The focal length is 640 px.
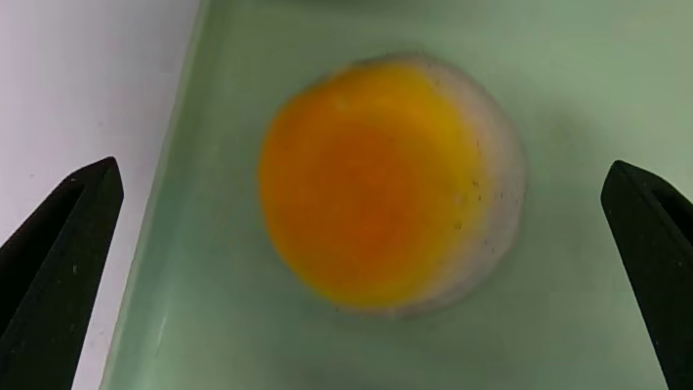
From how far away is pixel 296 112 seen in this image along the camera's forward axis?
0.149 meters

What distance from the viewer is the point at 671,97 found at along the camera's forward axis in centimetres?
16.7

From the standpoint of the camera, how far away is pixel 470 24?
0.178 metres

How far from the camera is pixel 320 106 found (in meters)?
0.147

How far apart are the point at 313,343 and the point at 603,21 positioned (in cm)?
11.6

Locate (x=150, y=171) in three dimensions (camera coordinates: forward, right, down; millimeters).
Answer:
(198, -62, -8)

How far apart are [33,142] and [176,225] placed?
62 mm

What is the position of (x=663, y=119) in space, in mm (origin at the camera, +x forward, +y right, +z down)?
(167, 80, -19)

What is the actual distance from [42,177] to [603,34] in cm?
17.6

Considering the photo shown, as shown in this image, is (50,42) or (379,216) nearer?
(379,216)

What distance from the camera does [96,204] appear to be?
0.361 ft

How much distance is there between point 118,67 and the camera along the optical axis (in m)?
0.205

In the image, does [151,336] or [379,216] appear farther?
[151,336]

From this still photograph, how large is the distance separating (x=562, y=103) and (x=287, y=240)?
0.082 metres

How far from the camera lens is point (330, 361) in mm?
177

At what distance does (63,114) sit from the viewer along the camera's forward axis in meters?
0.207

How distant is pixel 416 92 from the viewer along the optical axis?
14.4cm

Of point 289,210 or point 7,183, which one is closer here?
point 289,210

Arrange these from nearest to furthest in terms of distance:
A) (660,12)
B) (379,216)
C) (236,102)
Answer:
(379,216), (660,12), (236,102)

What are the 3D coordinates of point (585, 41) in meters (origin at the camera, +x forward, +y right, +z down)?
(0.172, 0.062, -0.040)

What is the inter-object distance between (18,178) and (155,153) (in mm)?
53

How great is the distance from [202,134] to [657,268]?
0.427ft

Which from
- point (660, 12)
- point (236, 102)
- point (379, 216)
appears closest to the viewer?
point (379, 216)
